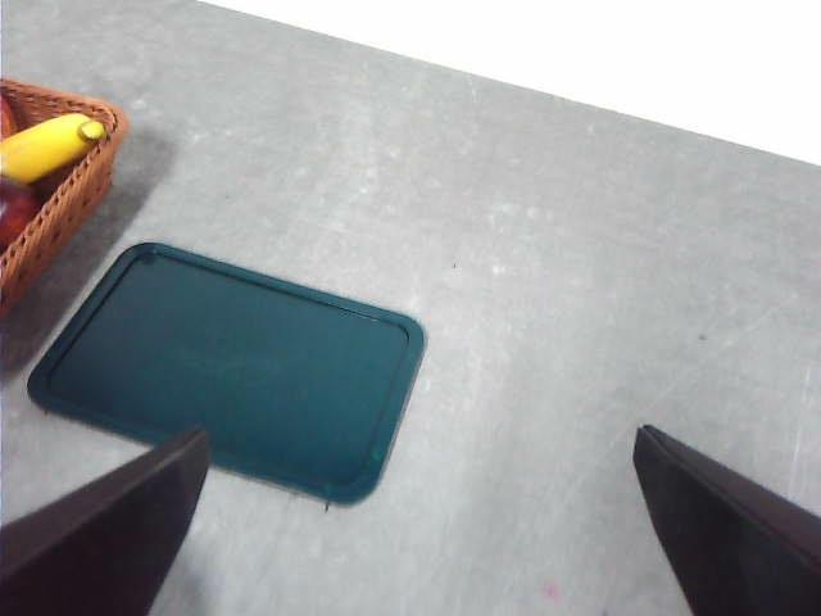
1. How far does the basket at (72,191) sit from the gripper fingertips (mm)?
approx 443 millimetres
